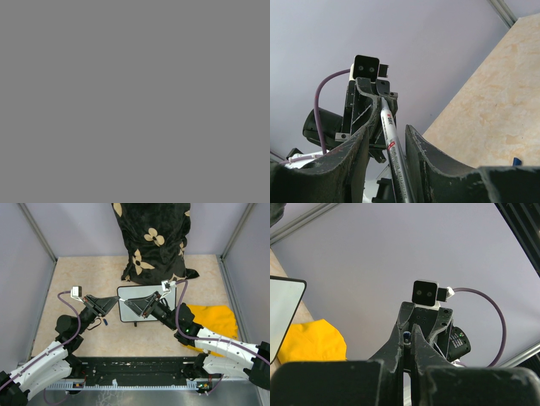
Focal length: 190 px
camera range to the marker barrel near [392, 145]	0.12 meters.
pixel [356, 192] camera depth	0.09 meters.
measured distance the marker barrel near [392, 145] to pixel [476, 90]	0.62 meters.
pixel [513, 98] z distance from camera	0.54 meters.
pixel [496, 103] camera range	0.57 meters.
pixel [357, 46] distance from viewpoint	0.67 meters.
